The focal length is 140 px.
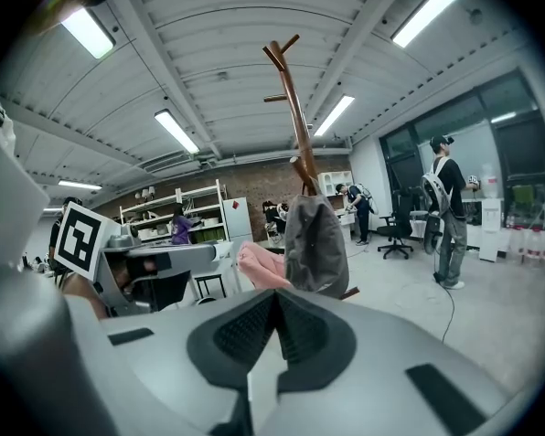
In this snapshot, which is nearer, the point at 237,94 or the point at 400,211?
the point at 237,94

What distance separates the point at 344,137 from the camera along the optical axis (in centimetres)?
321.9

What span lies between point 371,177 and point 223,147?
3.747 metres

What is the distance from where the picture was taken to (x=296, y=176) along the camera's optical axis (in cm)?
350.8

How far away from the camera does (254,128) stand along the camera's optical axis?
2507 mm

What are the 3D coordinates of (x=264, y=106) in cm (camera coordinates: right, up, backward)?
(-14.0, 183.0, -191.0)

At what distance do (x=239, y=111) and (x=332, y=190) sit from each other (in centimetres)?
272.7

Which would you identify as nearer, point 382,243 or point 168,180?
point 382,243

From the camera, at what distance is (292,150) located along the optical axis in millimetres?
3156

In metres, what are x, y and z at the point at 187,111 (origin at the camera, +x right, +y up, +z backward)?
(-1.163, 1.445, -1.429)

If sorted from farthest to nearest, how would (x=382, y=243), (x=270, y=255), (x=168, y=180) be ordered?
(x=168, y=180), (x=382, y=243), (x=270, y=255)

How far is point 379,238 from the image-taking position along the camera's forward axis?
270.3cm

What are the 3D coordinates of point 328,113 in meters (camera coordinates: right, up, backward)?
(0.880, 1.670, -1.800)

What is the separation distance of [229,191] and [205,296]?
2459 mm

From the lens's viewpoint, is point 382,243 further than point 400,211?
Yes

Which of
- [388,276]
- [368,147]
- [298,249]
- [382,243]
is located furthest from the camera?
[368,147]

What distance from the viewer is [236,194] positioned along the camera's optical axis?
11.238ft

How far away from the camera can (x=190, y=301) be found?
1.634 meters

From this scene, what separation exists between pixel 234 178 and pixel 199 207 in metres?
1.148

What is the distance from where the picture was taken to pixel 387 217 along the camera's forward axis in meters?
2.101

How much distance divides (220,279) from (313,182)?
5.376ft

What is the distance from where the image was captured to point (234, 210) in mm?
2897

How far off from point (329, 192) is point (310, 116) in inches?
73.72
